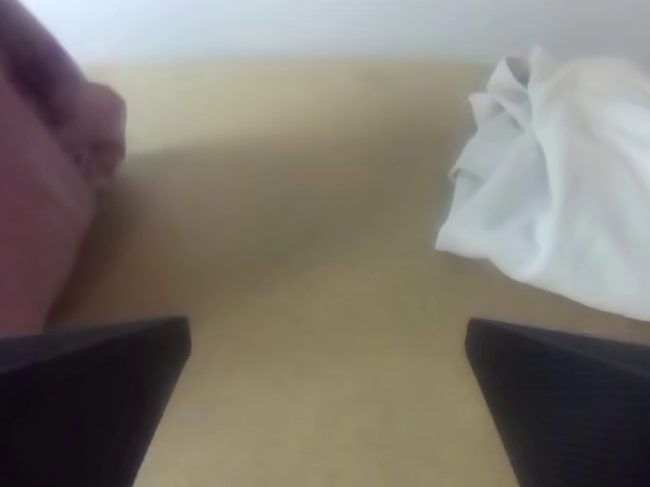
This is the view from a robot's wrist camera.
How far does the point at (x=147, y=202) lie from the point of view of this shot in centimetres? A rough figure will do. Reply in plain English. Depth: 29 cm.
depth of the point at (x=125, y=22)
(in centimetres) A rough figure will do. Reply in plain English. I'd say 52 cm.
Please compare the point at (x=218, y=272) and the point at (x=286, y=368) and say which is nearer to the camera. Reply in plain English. The point at (x=286, y=368) is the nearer one.
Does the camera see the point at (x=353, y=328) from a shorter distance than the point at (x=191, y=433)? no
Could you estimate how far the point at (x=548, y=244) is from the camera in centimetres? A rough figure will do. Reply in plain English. Around 21 cm.
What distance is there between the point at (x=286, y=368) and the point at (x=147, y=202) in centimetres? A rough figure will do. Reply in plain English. Around 16 cm.
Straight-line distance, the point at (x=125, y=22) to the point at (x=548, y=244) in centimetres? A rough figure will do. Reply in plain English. 58 cm or so.
